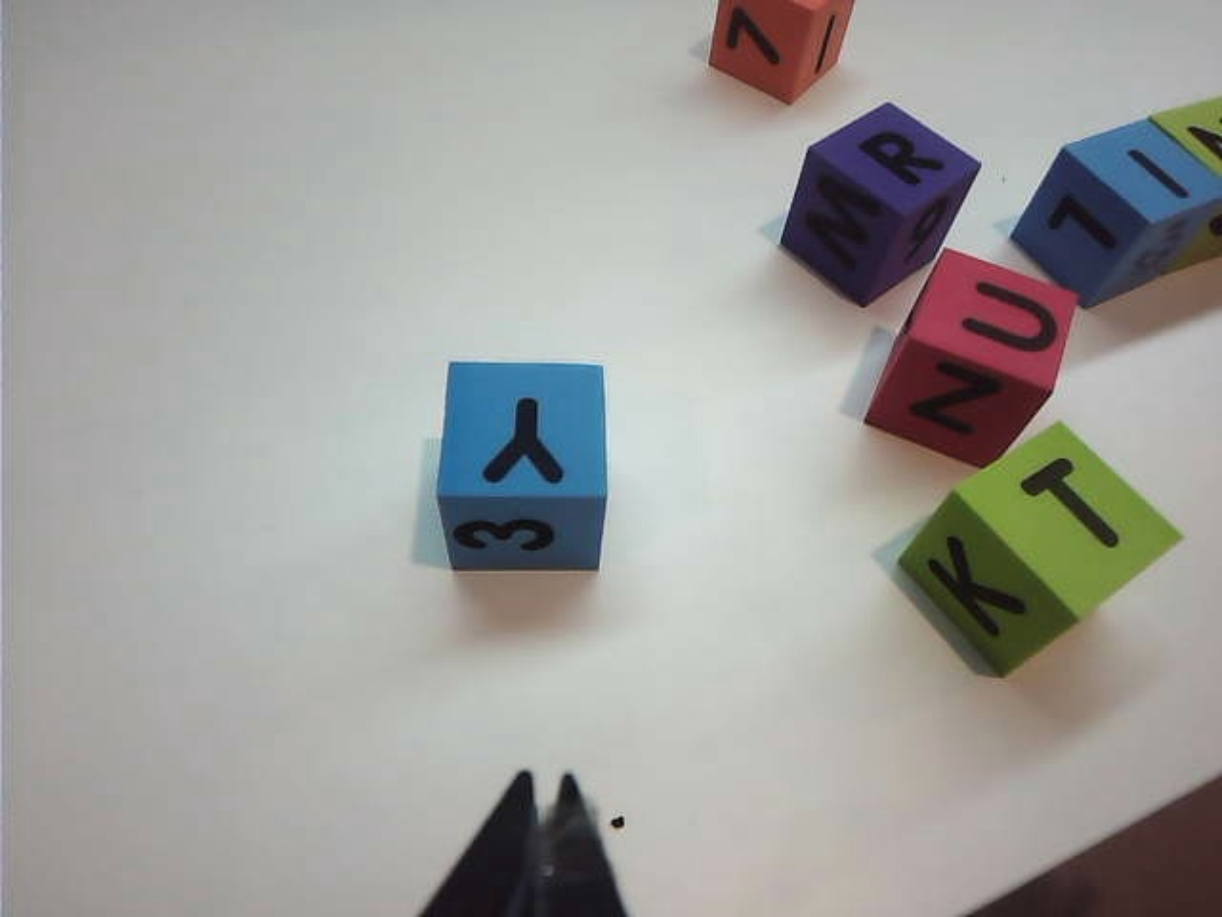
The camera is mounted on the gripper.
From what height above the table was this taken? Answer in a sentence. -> The lens's height over the table is 0.270 metres.
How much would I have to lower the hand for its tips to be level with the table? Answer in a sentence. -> To bring its tips level with the table, the hand must descend 0.169 metres.
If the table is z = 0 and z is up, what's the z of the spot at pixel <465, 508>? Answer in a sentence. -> The spot at pixel <465, 508> is 0.043 metres above the table.
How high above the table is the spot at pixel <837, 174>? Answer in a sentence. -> Measured up from the table, the spot at pixel <837, 174> is at 0.048 metres.
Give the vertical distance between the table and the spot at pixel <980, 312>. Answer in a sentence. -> Measured up from the table, the spot at pixel <980, 312> is at 0.049 metres.
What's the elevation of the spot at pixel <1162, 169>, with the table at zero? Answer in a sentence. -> Relative to the table, the height of the spot at pixel <1162, 169> is 0.049 metres.
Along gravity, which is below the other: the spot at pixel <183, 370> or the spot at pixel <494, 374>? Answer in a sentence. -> Of the spot at pixel <183, 370> and the spot at pixel <494, 374>, the spot at pixel <183, 370> is lower.
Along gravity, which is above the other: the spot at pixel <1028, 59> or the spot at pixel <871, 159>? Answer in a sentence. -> Of the spot at pixel <1028, 59> and the spot at pixel <871, 159>, the spot at pixel <871, 159> is higher.
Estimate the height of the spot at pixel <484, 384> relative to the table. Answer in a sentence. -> Measured up from the table, the spot at pixel <484, 384> is at 0.050 metres.
